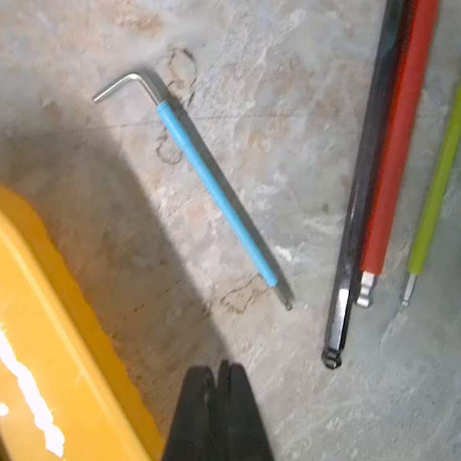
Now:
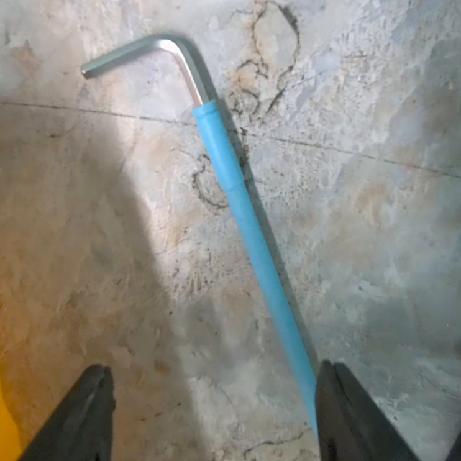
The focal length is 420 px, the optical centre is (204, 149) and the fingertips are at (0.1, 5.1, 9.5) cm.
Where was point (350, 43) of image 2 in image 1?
[223, 59]
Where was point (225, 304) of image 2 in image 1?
[190, 216]
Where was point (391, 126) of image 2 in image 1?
[255, 97]
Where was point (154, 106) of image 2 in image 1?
[127, 117]
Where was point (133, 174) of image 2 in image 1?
[124, 157]
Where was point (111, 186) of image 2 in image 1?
[113, 166]
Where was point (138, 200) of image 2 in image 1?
[130, 170]
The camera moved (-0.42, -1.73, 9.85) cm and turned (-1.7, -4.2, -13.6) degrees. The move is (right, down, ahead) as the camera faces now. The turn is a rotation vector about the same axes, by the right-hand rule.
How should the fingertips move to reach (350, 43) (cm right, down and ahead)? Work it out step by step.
In image 1: (223, 59)
Lens distortion: small
With the camera's turn undone = (223, 59) rotated by (1.7, 4.2, 13.6) degrees = (276, 56)
Disparity in x = 276 - 350 = -74 px
Pixels from centre = 276 - 204 = 72 px
Depth = (focal length * move right - pixels from centre * move ahead) / disparity = (420 * (-0.42) - 72 * 9.85) / (-74) = (-176.4 - 709.2) / (-74) = -885.6 / (-74) = 12.0 cm
Right of the camera: about 4.1 cm
Down from the camera: about -2.8 cm
Offset = (right, down, depth) - fingertips = (4.1, -2.8, 12.0) - (0.1, 5.1, 9.5) = (4.0, -7.9, 2.5) cm
Between the fingers? no
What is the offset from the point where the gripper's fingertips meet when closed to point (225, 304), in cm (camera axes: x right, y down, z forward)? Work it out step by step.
In image 1: (190, 216)
Lens distortion: small
With the camera's turn undone = (190, 216) rotated by (1.7, 4.2, 13.6) degrees = (207, 202)
Disparity in y = 202 - 304 = -102 px
Pixels from centre = 202 - 149 = 53 px
Depth = (focal length * move down - pixels from centre * move ahead) / disparity = (420 * (-1.73) - 53 * 9.85) / (-102) = (-726.6 - 522.05) / (-102) = -1248.65 / (-102) = 12.2 cm
Right of the camera: about 0.6 cm
Down from the camera: about 4.2 cm
Offset = (right, down, depth) - fingertips = (0.6, 4.2, 12.2) - (0.1, 5.1, 9.5) = (0.5, -0.9, 2.7) cm
Between the fingers? no
